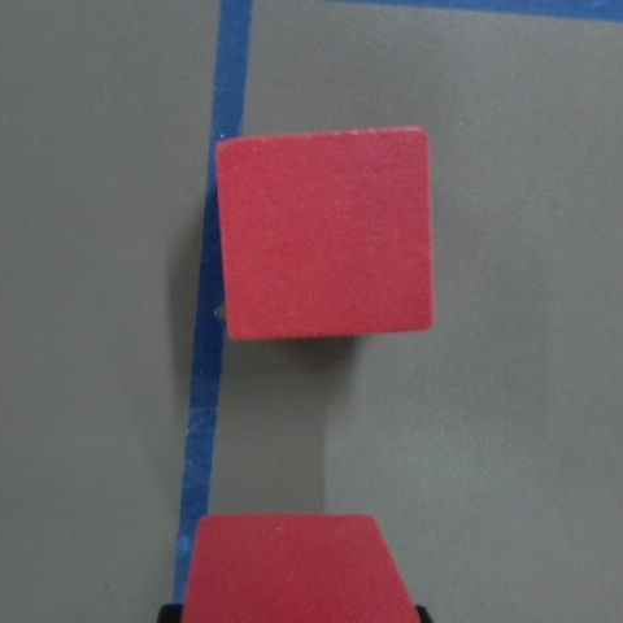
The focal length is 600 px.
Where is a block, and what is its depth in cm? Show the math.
Position in the image: (326, 213)
Opposite edges: (220, 239), (431, 228)
Span in pixels = √((431 - 220)² + (239 - 228)²) = 211 px
Actual span ≈ 5.0 cm
Distance from the camera = focal length · actual span / span in pixels = 600 · 5.0 / 211 = 14.2 cm
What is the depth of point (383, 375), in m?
0.198
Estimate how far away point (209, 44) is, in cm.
18.6
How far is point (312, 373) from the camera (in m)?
0.198
